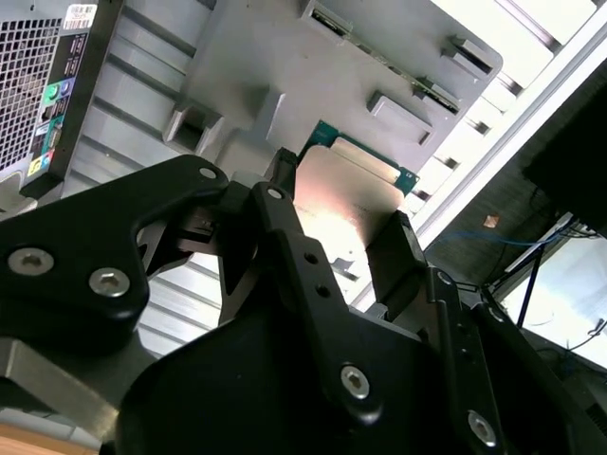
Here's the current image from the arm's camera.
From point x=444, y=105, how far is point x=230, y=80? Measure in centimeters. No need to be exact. Close to 17 cm.
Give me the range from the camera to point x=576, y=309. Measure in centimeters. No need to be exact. It's 139 cm away.
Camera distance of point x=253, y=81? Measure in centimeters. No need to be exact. Roughly 31 cm.
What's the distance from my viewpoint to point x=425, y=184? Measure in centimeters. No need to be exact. Looks like 36 cm.
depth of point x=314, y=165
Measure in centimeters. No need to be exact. Roughly 14 cm.
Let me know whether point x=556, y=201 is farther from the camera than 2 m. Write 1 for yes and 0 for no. 0
